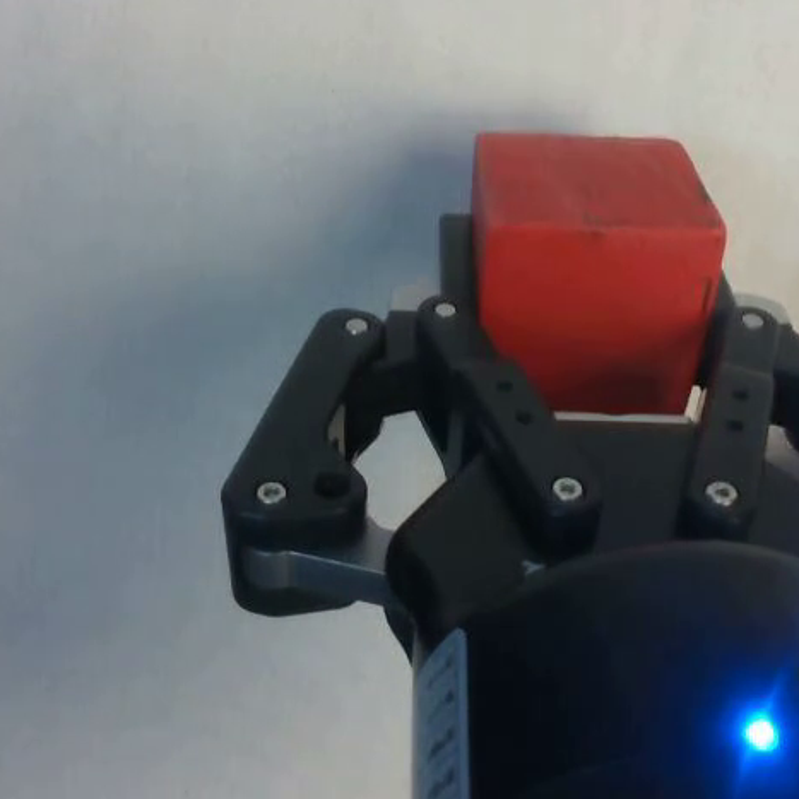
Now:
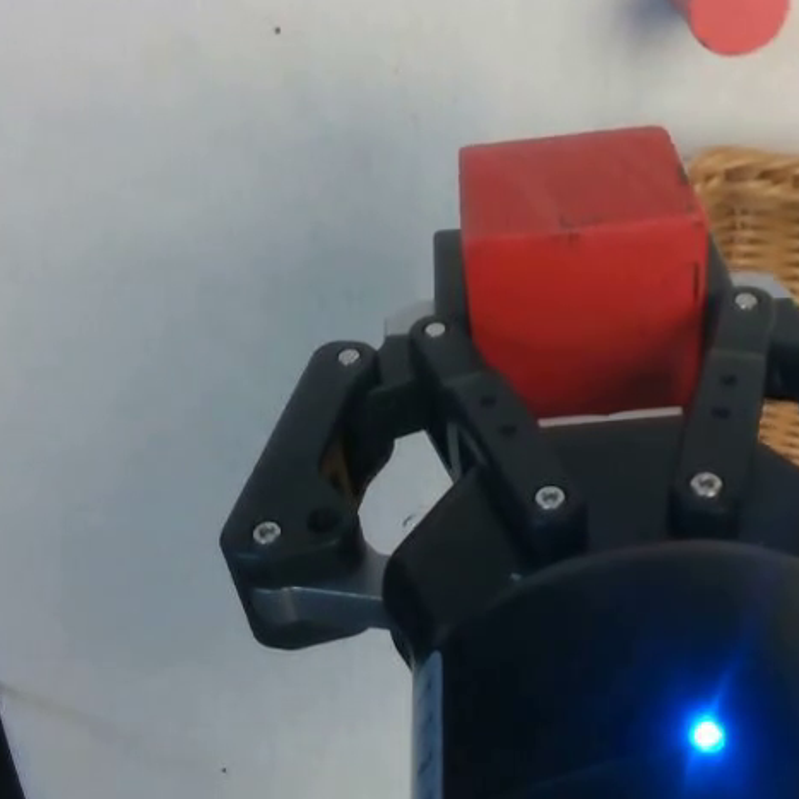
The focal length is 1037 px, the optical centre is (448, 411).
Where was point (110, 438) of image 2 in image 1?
[126, 658]
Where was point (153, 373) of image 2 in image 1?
[199, 595]
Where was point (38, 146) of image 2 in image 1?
[117, 348]
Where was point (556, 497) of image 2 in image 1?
moved
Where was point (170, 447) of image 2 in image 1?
[199, 669]
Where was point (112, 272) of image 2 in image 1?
[177, 489]
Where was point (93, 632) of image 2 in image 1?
out of view
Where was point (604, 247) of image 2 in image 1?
moved
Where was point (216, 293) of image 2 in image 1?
hidden
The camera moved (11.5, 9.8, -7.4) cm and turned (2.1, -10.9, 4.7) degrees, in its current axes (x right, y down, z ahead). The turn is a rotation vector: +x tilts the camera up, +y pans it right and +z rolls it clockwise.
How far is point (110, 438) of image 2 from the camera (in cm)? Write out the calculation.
Match in image 1: (126, 658)
Lens distortion: small
With the camera's turn undone = (126, 658) rotated by (-2.1, 10.9, -4.7) degrees = (352, 705)
Parallax in y = 705 - 438 = 267 px
Pixels from centre = 705 - 411 = 294 px
Depth = (focal length * move down - pixels from centre * move ahead) / parallax = (1037 * 9.8 - 294 * (-7.4)) / 267 = (10162.6 - (-2175.6)) / 267 = 12338.2 / 267 = 46.2 cm
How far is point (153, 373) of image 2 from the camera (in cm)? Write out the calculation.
Match in image 1: (199, 595)
Lens distortion: small
With the camera's turn undone = (199, 595) rotated by (-2.1, 10.9, -4.7) degrees = (417, 641)
Parallax in y = 641 - 373 = 268 px
Pixels from centre = 641 - 411 = 230 px
Depth = (focal length * move down - pixels from centre * move ahead) / parallax = (1037 * 9.8 - 230 * (-7.4)) / 268 = (10162.6 - (-1702)) / 268 = 11864.6 / 268 = 44.3 cm
